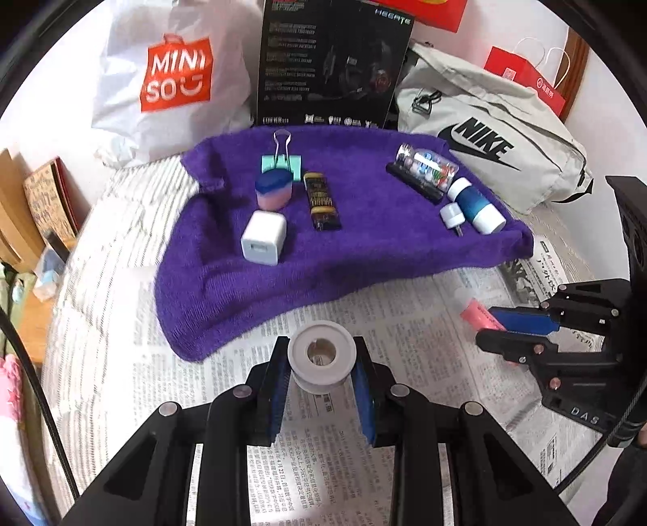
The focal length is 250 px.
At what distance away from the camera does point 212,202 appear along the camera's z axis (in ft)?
0.599

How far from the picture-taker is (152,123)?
200 millimetres

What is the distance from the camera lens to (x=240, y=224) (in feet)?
0.673

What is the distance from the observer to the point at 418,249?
0.565ft

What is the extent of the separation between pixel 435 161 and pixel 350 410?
29.2 centimetres

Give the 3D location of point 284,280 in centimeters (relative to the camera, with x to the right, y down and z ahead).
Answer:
(-2.1, 0.0, 14.6)

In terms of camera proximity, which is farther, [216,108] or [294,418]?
[216,108]

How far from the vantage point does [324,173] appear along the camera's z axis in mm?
261

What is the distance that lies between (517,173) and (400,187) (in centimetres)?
22.4

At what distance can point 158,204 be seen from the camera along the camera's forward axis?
0.716 ft

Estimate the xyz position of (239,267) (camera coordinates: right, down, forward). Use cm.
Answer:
(-5.1, -0.9, 15.3)

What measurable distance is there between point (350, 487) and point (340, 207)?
228 millimetres

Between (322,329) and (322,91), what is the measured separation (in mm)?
350

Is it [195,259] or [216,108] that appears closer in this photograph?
[195,259]

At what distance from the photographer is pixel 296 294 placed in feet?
0.526

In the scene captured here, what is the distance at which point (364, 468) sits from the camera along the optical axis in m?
0.115

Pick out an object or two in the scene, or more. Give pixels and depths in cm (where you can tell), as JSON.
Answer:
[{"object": "black pen", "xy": [413, 182], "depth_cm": 26.5}, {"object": "clear bottle", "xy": [429, 166]}, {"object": "brown lighter", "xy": [322, 200], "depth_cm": 21.8}, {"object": "small white cap", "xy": [452, 215], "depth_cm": 22.5}, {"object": "purple towel", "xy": [364, 247]}, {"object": "blue-and-white tube", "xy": [477, 204], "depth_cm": 23.0}]

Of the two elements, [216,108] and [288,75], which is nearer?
[216,108]
